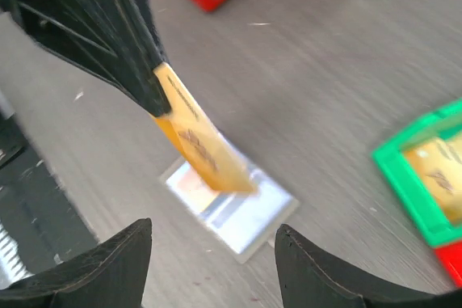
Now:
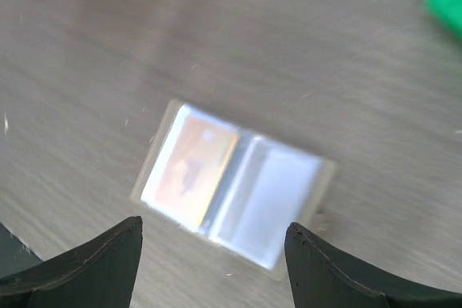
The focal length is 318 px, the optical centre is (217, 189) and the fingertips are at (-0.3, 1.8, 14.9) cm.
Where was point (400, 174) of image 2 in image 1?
[333, 221]
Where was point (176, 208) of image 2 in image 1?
[189, 195]
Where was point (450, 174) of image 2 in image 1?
[360, 230]
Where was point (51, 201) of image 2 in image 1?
[95, 160]
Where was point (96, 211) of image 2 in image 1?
[128, 178]
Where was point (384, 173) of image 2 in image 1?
[324, 217]
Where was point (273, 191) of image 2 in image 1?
[256, 206]
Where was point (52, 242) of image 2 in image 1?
[85, 189]
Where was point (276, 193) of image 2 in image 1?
[258, 208]
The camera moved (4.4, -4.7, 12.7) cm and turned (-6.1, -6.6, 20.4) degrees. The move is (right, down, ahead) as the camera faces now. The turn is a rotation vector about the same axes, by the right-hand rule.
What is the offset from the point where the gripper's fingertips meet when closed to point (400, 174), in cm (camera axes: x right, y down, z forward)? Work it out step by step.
In image 1: (333, 221)
Lens distortion: small
With the camera's turn undone = (333, 221) rotated by (6.1, 6.6, -20.4) degrees = (374, 137)
Shift in y = 137 - 174 = -37 px
Pixels from centre = 137 - 189 = -52 px
Depth = (focal length · move down - pixels from centre · move ahead) / shift = (318 · (-4.7) - (-52) · 12.7) / (-37) = (-1494.6 - (-660.4)) / (-37) = -834.2 / (-37) = 22.5 cm
Right of the camera = (x - centre x) · depth / focal length = (400 - 217) · 22.5 / 318 = 12.9 cm
Down from the camera = (y - centre y) · depth / focal length = (174 - 189) · 22.5 / 318 = -1.1 cm
Offset = (right, down, depth) - fingertips = (12.9, -1.1, 22.5) - (-0.3, 1.8, 14.9) = (13.2, -2.9, 7.6) cm
Between the fingers? no
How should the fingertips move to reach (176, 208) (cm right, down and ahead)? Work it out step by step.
In image 1: (189, 195)
Lens distortion: small
With the camera's turn undone = (189, 195) rotated by (6.1, 6.6, -20.4) degrees = (223, 165)
Shift in x = 223 - 176 = 47 px
Pixels from centre = 223 - 217 = 6 px
Depth = (focal length · move right - pixels from centre · move ahead) / shift = (318 · 4.4 - 6 · 12.7) / 47 = (1399.2 - 76.2) / 47 = 1323 / 47 = 28.1 cm
Right of the camera = (x - centre x) · depth / focal length = (176 - 217) · 28.1 / 318 = -3.6 cm
Down from the camera = (y - centre y) · depth / focal length = (208 - 189) · 28.1 / 318 = 1.7 cm
Offset = (right, down, depth) - fingertips = (-3.6, 1.7, 28.1) - (-0.3, 1.8, 14.9) = (-3.3, -0.1, 13.2) cm
Between the fingers? no
